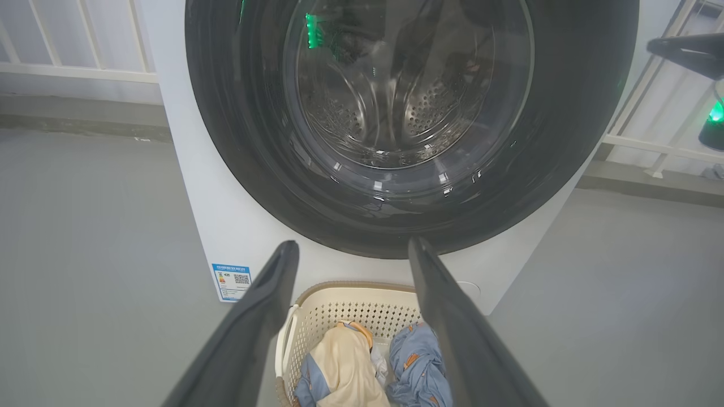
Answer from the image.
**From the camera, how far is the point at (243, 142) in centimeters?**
~33.2 cm.

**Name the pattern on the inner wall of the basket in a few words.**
Rows of small round holes

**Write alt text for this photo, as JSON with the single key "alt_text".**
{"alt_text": "Gripper fingers above a cream basket of beige and blue fabric in front of a white front-loading washing machine"}

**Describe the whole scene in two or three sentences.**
A white front-loading washing machine with a large dark round door stands on a plain grey floor, with white railings behind it on both sides. In front of it is a cream basket holding beige and blue fabric items. Two dark gripper fingers reach into view from the bottom of the photo.

